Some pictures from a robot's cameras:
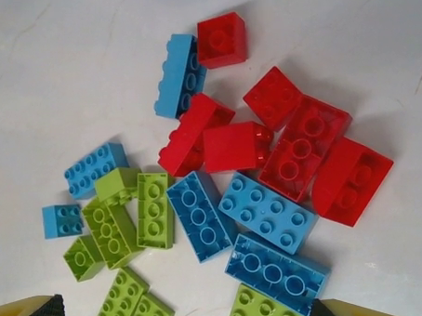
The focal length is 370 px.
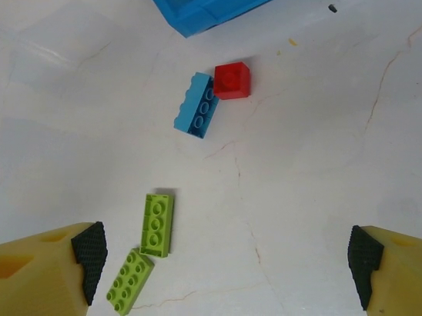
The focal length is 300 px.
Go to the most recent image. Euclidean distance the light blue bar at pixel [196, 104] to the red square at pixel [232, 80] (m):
0.043
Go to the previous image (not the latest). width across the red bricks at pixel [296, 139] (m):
0.031
